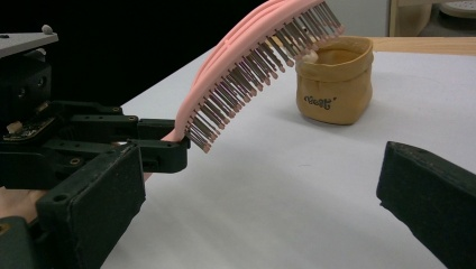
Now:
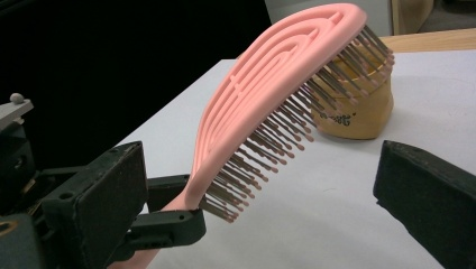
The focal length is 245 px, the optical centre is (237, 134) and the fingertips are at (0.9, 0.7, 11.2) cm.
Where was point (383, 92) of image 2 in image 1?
[362, 81]
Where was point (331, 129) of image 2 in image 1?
[312, 112]
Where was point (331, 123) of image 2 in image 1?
[313, 106]
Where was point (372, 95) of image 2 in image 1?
[352, 82]
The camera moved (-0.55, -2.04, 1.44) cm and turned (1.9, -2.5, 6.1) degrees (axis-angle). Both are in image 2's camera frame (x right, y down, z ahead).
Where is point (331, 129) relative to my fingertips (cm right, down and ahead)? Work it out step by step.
In image 1: (312, 112)
Lens distortion: small
Without the rotation = (312, 112) rotated by (-1.9, 2.5, -6.1) degrees = (321, 111)
Disparity in y = 111 - 129 = -18 px
Pixels from centre = 111 - 134 = -23 px
Depth = (focal length * move down - pixels from centre * move ahead) / disparity = (245 * (-2.04) - (-23) * 1.44) / (-18) = (-499.8 - (-33.12)) / (-18) = -466.68 / (-18) = 25.9 cm
Right of the camera = (x - centre x) * depth / focal length = (331 - 237) * 25.9 / 245 = 9.9 cm
Down from the camera = (y - centre y) * depth / focal length = (129 - 134) * 25.9 / 245 = -0.5 cm
From the fingertips = (right, down, depth) - fingertips = (9.9, -0.5, 25.9) - (0.9, 0.7, 11.2) = (9.0, -1.2, 14.7) cm
Between the fingers? no
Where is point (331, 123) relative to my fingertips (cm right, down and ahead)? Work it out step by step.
In image 1: (313, 106)
Lens distortion: small
Without the rotation = (313, 106) rotated by (-1.9, 2.5, -6.1) degrees = (322, 105)
Disparity in y = 105 - 123 = -18 px
Pixels from centre = 105 - 134 = -29 px
Depth = (focal length * move down - pixels from centre * move ahead) / disparity = (245 * (-2.04) - (-29) * 1.44) / (-18) = (-499.8 - (-41.76)) / (-18) = -458.04 / (-18) = 25.4 cm
Right of the camera = (x - centre x) * depth / focal length = (331 - 237) * 25.4 / 245 = 9.7 cm
Down from the camera = (y - centre y) * depth / focal length = (123 - 134) * 25.4 / 245 = -1.1 cm
From the fingertips = (right, down, depth) - fingertips = (9.7, -1.1, 25.4) - (0.9, 0.7, 11.2) = (8.8, -1.8, 14.2) cm
Between the fingers? no
